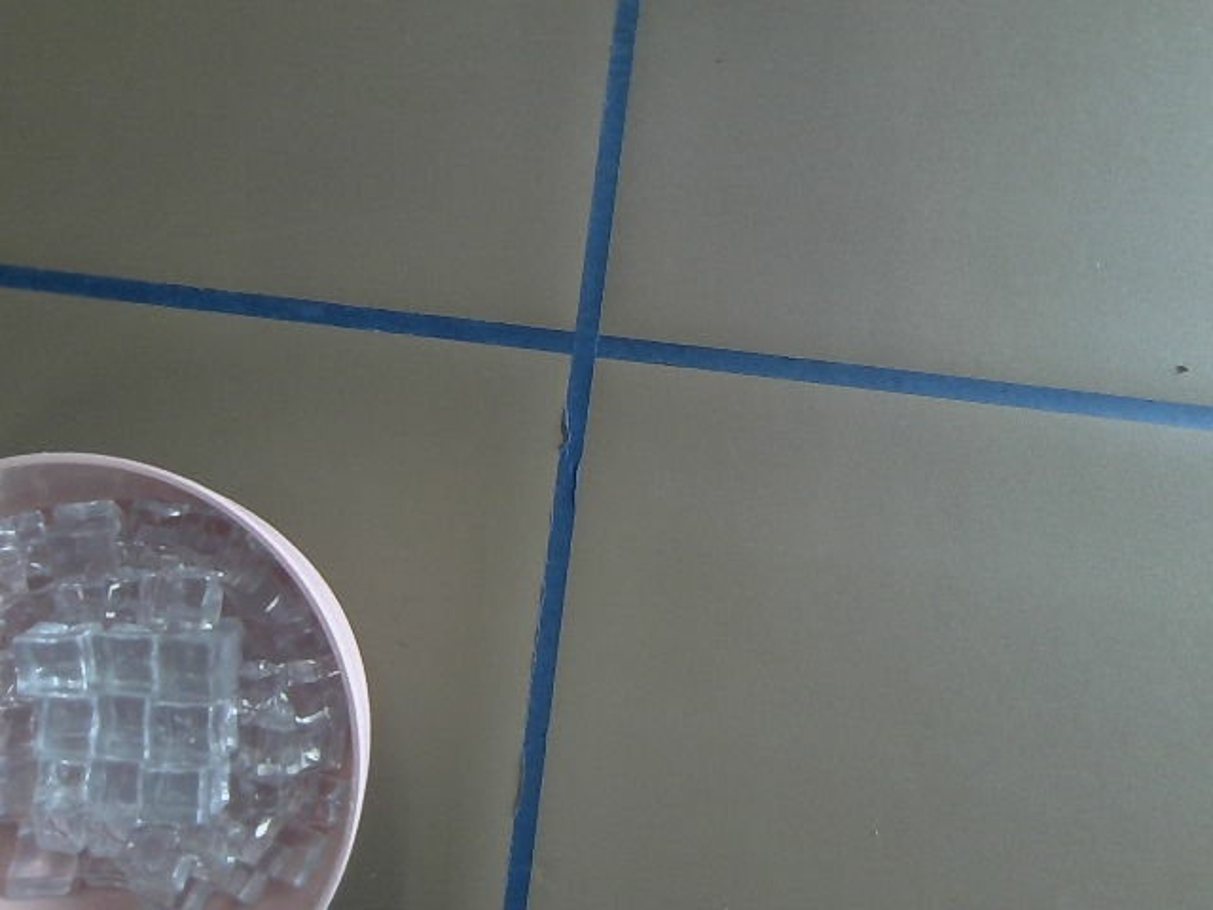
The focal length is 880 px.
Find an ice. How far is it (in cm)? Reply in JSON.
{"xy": [52, 653], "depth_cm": 32.3}
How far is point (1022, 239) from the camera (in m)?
0.387
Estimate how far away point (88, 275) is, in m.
0.389
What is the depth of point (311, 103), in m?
0.390
